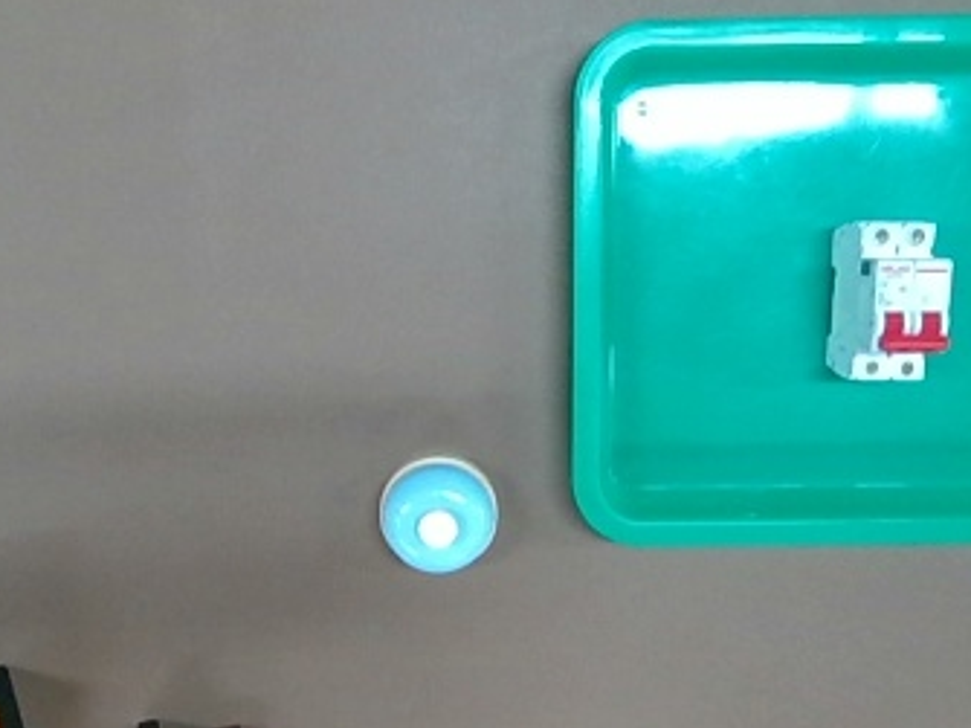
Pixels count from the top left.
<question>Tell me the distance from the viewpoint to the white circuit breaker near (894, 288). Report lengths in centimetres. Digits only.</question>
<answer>52.7</answer>
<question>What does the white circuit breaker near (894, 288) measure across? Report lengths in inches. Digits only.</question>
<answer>2.3</answer>
